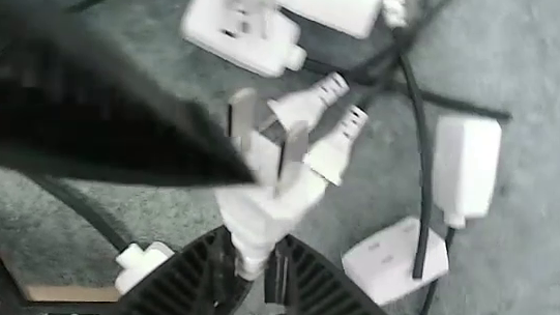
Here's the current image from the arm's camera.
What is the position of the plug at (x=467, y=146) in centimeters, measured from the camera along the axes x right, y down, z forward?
[9.1, -1.2, 23.3]
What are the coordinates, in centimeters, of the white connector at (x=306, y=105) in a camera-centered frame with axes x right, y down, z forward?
[1.1, -3.3, 23.3]
